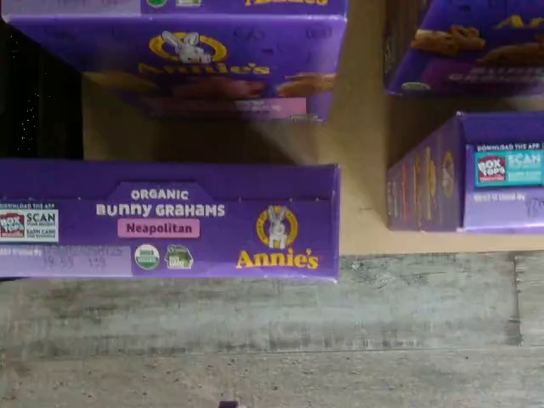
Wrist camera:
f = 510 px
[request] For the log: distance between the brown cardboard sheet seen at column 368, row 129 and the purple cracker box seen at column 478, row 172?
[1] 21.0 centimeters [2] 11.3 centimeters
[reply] [1]
